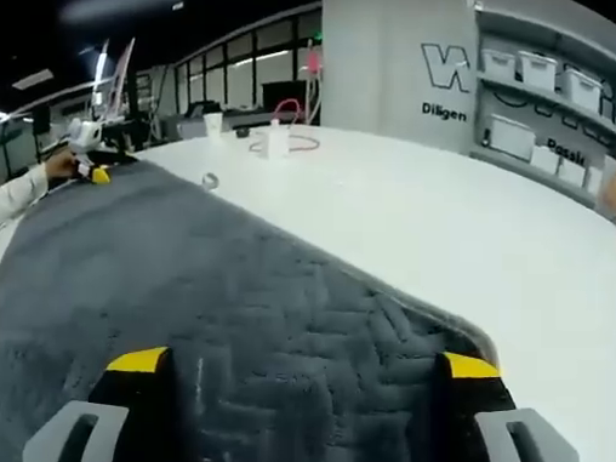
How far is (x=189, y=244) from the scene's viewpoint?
177 millimetres

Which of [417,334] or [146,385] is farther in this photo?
[417,334]

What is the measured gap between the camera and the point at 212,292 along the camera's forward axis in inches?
5.42

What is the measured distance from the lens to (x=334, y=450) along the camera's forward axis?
0.226 feet

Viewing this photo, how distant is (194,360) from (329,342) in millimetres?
64

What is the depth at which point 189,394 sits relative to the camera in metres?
0.08

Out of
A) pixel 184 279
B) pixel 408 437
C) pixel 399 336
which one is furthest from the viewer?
pixel 184 279

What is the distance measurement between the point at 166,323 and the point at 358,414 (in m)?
0.10

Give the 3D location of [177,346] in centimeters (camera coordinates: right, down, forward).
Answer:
(-6.3, 5.6, 10.4)

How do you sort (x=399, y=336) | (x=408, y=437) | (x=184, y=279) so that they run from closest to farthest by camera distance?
(x=408, y=437) < (x=399, y=336) < (x=184, y=279)

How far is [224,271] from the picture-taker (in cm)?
15.3

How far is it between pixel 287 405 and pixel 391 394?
0.04 metres

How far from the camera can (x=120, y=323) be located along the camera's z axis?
109 mm

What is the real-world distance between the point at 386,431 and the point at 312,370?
4.3cm

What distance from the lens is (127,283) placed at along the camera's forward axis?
137mm

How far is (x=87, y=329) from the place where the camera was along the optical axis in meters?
0.10

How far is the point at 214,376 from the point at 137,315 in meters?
0.06

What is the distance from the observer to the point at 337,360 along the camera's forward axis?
4.10 inches

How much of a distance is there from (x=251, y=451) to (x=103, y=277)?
0.505 ft

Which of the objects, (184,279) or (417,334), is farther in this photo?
(184,279)

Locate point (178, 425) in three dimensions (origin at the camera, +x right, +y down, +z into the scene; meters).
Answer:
(-0.050, 0.077, 0.070)

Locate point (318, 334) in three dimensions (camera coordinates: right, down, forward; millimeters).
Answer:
(5, 50, 117)

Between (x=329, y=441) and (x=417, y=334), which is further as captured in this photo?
(x=417, y=334)
